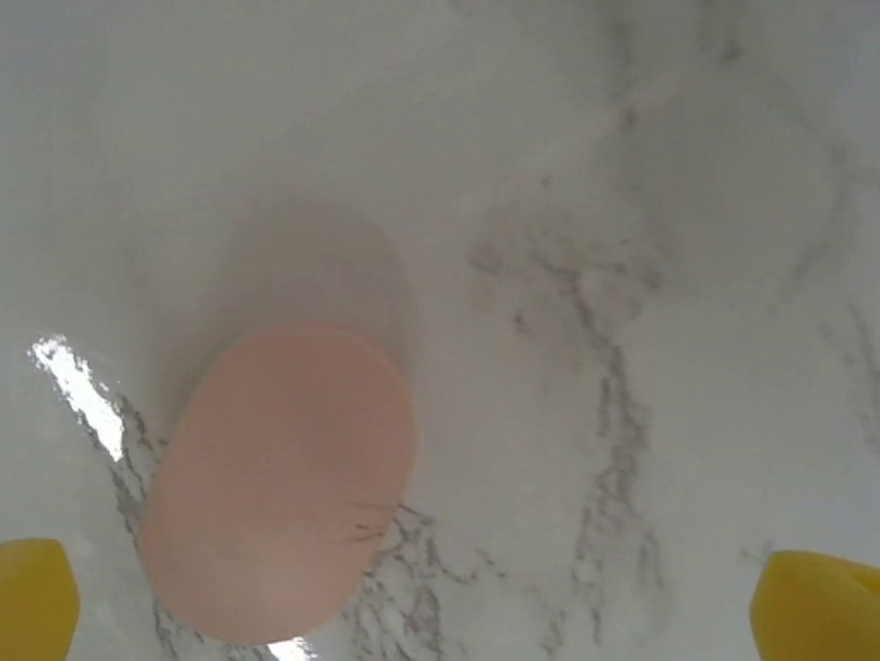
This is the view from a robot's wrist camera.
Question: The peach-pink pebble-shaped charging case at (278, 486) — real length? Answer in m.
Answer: About 0.059 metres.

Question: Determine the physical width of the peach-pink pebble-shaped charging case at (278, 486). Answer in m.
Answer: About 0.039 metres.

